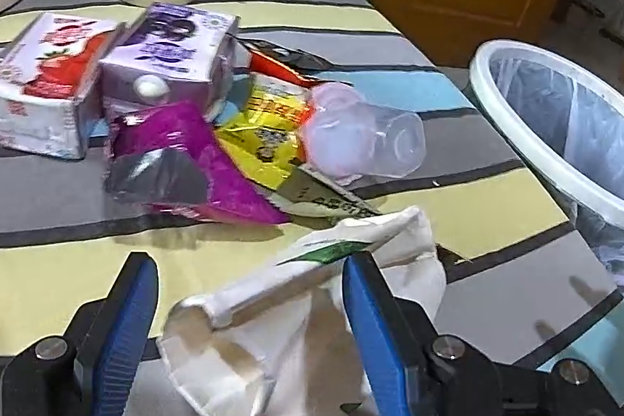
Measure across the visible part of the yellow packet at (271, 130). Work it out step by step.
Physical size ≈ 3.2 cm
Edges: (241, 110), (299, 149)
Size in the image = √((299 − 241)² + (149 − 110)²) = 70 px
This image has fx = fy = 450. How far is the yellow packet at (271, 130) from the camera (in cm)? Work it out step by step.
Distance from the camera = focal length × physical size ÷ size in the image = 450 × 3.2 ÷ 70 = 20.6 cm
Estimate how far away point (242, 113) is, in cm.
20.5
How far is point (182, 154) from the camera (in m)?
0.142
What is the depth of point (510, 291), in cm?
16.7
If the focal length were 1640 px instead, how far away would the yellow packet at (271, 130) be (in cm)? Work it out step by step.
Distance from the camera = focal length × physical size ÷ size in the image = 1640 × 3.2 ÷ 70 = 75.0 cm
